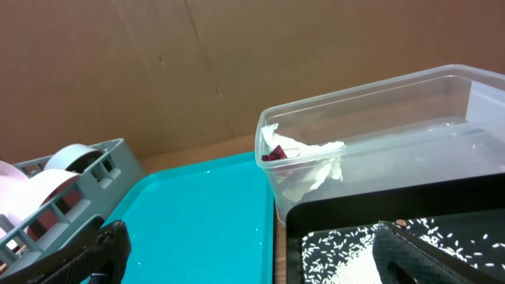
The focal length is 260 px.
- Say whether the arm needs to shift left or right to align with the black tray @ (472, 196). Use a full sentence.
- To reach the black tray @ (472, 196), the hand has to go right.
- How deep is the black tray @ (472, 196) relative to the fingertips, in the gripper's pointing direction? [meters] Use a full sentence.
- Looking down the gripper's axis, the fingertips are behind the black tray @ (472, 196) by 0.152 m.
